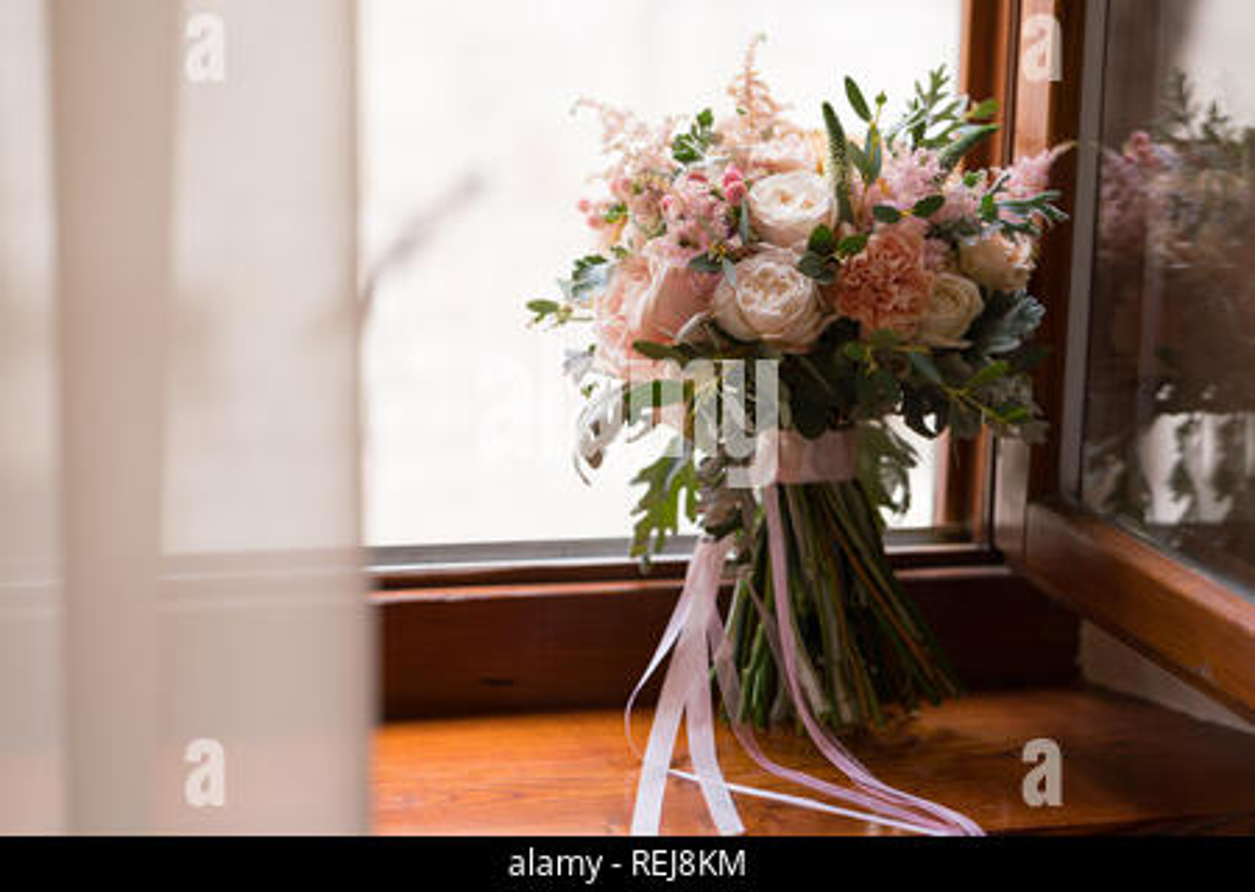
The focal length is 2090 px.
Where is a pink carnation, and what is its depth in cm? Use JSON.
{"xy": [888, 282], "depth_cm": 111.7}
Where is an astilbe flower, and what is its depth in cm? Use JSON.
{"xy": [631, 174], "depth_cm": 115.2}
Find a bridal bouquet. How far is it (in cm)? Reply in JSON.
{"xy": [801, 358], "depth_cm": 115.2}
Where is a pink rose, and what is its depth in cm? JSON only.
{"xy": [645, 313], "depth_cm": 112.5}
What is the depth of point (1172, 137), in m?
1.182
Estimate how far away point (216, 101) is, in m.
0.960
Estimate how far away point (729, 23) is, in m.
1.271
